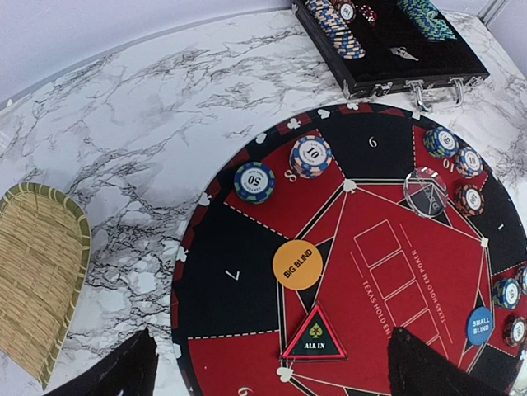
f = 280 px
Prompt: Put a dot at the midpoint of the blue disc at column 480, row 326 and the orange disc at column 297, row 260: is the blue disc at column 480, row 326 to the dot's left or right?
Response: Right.

Prompt: If the arm picks up the blue disc at column 480, row 326 and sets it down on the orange disc at column 297, row 260, is its sideways motion in the image rightward?
Response: No.

